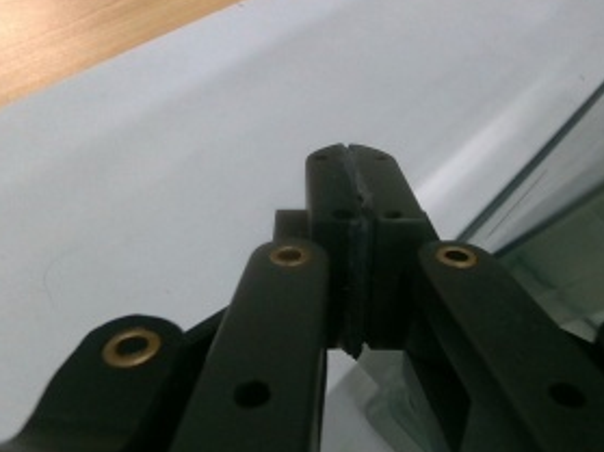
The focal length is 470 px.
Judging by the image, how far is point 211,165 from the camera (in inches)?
7.36

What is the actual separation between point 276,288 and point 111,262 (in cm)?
10.7

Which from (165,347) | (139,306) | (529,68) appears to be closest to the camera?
(165,347)

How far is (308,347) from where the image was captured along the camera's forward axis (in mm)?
61

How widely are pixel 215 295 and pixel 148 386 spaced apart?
0.10 m

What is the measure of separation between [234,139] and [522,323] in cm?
15.1

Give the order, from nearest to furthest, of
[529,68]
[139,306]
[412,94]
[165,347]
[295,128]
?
1. [165,347]
2. [139,306]
3. [295,128]
4. [412,94]
5. [529,68]

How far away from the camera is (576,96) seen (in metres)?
0.25

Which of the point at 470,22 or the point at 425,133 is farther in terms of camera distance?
the point at 470,22

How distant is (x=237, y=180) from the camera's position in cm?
18.6

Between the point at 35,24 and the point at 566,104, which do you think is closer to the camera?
the point at 35,24

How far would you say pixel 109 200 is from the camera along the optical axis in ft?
0.56

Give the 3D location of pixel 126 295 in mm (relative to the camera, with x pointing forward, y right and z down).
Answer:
(157, -58, 23)

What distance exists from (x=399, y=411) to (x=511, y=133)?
0.488 ft

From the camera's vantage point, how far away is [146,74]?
202mm

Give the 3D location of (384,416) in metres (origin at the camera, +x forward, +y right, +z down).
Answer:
(0.151, 0.027, 0.062)

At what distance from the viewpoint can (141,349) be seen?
66 millimetres

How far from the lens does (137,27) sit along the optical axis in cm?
23.9

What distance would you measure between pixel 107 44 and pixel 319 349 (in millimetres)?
218

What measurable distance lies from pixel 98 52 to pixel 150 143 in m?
0.07

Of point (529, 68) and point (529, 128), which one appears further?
point (529, 68)

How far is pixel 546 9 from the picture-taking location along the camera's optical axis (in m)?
0.29

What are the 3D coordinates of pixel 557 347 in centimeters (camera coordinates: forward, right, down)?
(6.0, 3.3, 1.6)
